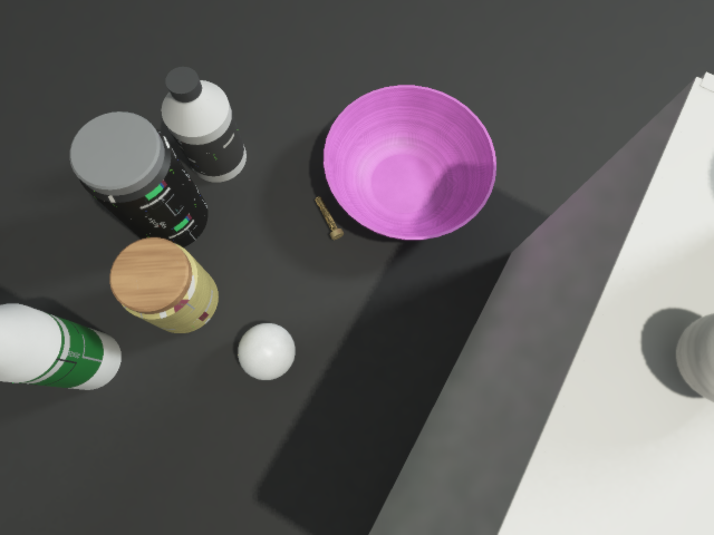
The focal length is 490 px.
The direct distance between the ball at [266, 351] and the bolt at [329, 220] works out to 0.17 metres.
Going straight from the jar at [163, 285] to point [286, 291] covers 0.14 metres.
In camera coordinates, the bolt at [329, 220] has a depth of 0.55 metres.
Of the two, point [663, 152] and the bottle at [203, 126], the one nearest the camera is point [663, 152].
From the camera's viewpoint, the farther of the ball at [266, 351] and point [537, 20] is point [537, 20].
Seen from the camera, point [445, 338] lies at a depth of 0.53 metres.
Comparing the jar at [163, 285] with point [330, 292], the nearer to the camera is the jar at [163, 285].
